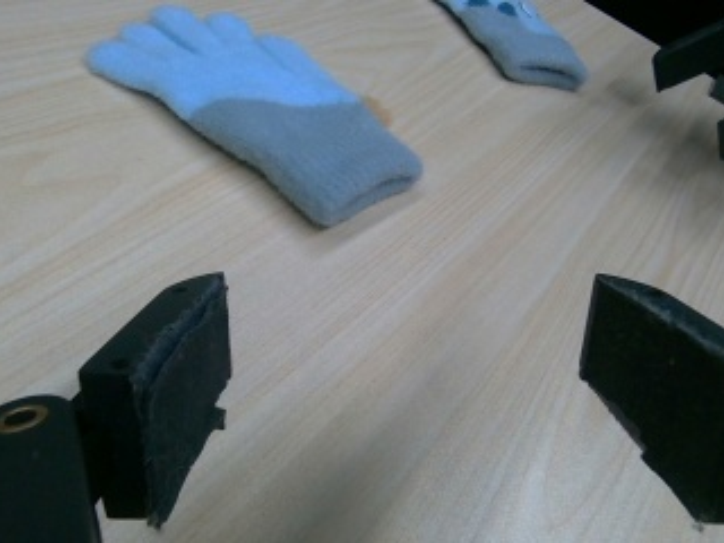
State how much farther from the camera the spot at pixel (x=682, y=202) is than the spot at pixel (x=98, y=87). Give it in inches.
2.5
What's the 3D distance the spot at pixel (x=98, y=87) to the spot at pixel (x=501, y=464)? Give it in inches.
7.7
Which has the larger distance to the camera, the spot at pixel (x=184, y=82) or the spot at pixel (x=501, y=464)?
spot at pixel (x=184, y=82)
